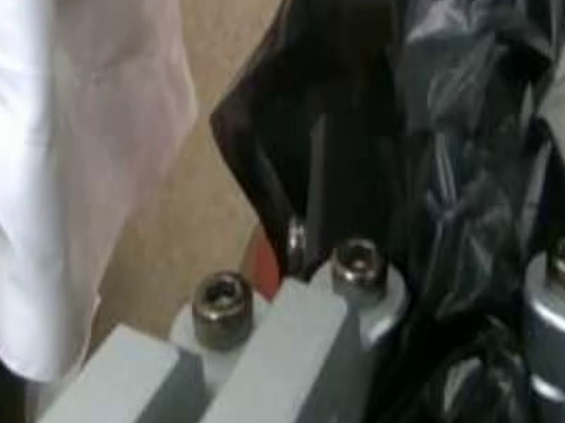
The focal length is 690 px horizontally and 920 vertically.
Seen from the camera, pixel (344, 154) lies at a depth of 11.0 cm.
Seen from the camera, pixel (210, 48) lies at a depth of 65.6 cm.
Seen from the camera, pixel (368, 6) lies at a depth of 11.1 cm.
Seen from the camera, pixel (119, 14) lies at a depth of 20.8 cm.
